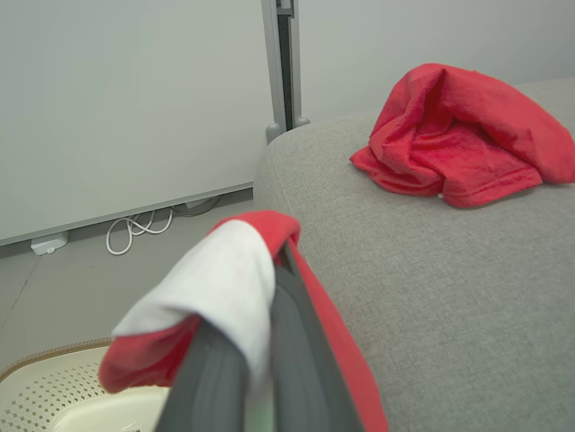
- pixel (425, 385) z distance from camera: 18.7 cm
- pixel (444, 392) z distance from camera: 18.3 cm
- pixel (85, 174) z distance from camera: 69.3 cm
